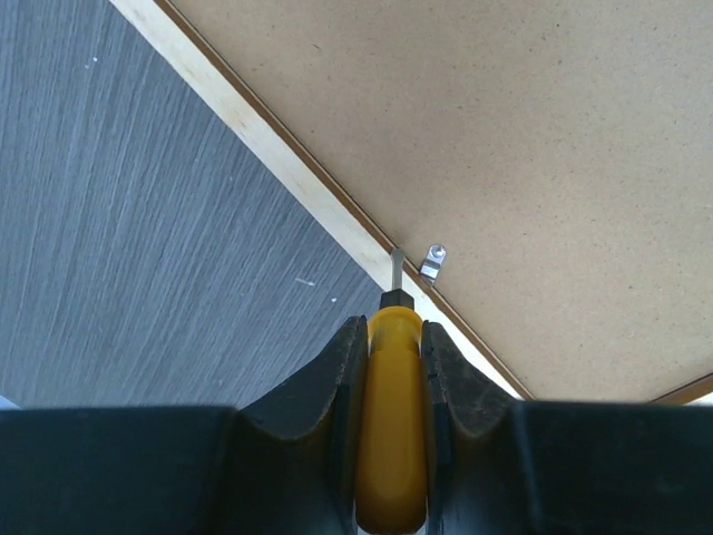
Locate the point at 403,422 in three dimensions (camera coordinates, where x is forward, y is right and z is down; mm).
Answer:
(97, 10, 32)

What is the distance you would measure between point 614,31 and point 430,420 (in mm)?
151

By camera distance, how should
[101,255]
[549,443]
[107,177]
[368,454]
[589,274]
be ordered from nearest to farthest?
[549,443]
[368,454]
[589,274]
[107,177]
[101,255]

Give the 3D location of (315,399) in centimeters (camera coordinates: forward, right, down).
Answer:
(8.4, -0.7, 2.3)

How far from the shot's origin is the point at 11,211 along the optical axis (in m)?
0.299

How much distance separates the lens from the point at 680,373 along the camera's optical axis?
0.676 ft

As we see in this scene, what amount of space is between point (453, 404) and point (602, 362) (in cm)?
17.1

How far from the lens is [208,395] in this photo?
0.317m

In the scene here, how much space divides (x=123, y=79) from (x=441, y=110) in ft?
0.508

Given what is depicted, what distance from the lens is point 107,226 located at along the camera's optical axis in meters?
0.282

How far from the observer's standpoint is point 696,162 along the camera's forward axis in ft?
0.546

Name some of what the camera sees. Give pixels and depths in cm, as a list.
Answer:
- yellow-handled screwdriver (392, 435): 9.5 cm
- small silver clip (431, 262): 22.0 cm

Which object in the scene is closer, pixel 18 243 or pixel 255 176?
pixel 255 176

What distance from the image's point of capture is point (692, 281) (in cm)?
18.5

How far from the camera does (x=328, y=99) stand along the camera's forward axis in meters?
0.202

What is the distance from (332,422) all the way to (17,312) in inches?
13.32

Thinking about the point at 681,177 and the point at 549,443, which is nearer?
the point at 549,443

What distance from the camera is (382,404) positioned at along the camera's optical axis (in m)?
0.102
